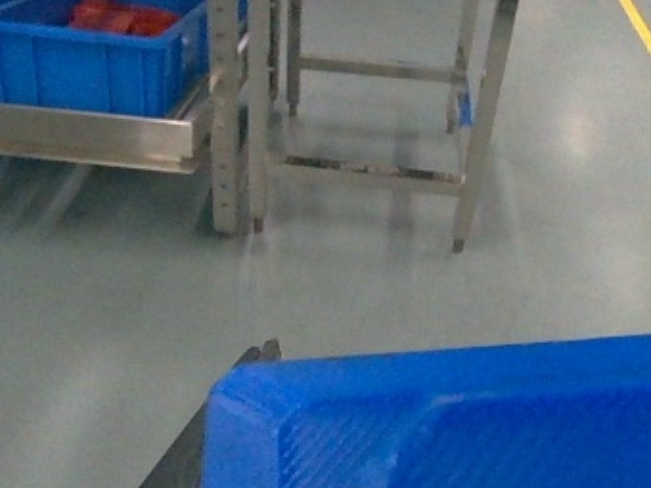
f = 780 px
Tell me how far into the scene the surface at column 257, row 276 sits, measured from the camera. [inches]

65.9 in

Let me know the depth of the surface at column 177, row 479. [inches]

3.1 in

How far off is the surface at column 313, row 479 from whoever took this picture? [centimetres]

7.0 cm

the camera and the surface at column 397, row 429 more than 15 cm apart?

No

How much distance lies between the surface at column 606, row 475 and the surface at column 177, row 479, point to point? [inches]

1.6 in

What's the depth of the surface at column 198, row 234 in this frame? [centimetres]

178.4 cm

